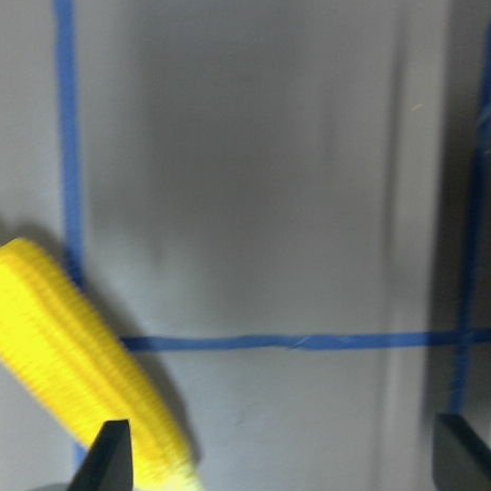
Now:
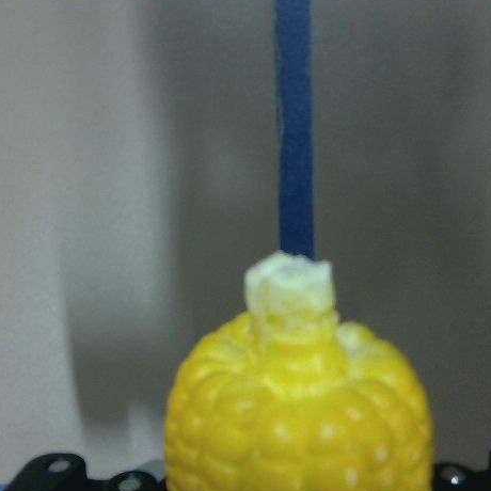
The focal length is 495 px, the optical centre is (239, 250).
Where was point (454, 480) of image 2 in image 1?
on the gripper
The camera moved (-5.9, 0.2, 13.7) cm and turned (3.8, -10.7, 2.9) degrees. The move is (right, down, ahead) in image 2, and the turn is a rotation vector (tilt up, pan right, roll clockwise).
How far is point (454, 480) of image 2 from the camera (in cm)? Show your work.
Same point in image 1: it moves with the camera, so can't triangulate
Estimated depth ≈ 10.5 cm
